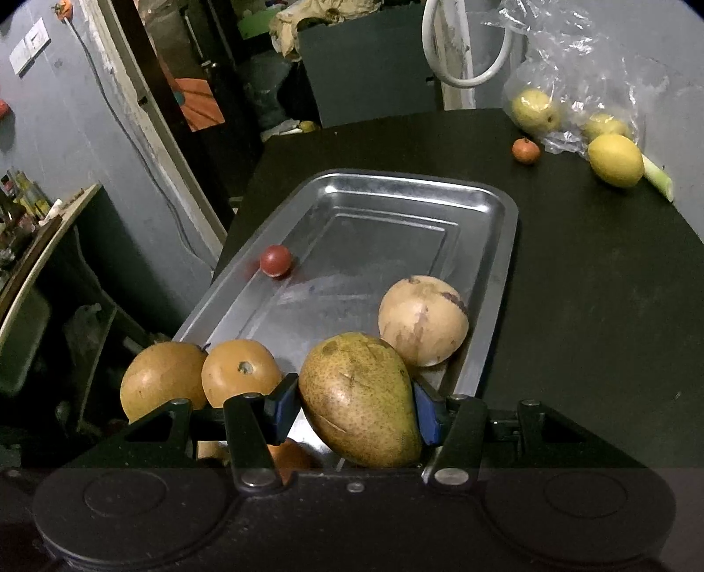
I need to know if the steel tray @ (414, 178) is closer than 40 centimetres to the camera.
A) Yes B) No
A
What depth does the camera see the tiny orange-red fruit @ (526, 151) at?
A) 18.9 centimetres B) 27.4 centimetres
B
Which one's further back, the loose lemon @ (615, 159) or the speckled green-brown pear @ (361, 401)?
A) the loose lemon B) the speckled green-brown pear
A
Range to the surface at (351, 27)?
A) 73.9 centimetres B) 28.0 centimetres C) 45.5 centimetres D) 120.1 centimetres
A
